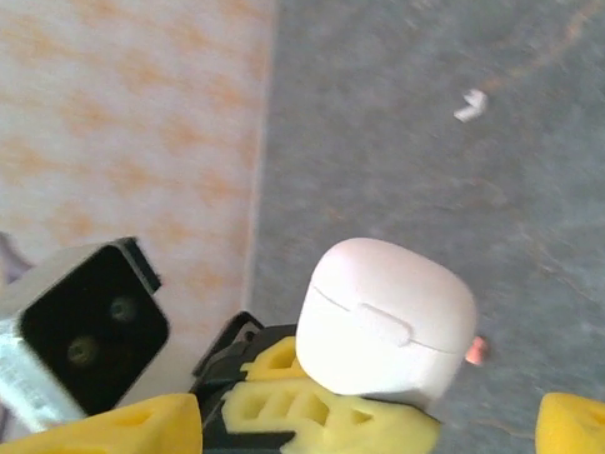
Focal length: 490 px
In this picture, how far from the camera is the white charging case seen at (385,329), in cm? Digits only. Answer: 11.9
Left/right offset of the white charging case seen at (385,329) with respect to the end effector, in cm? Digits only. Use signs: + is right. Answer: +0.4
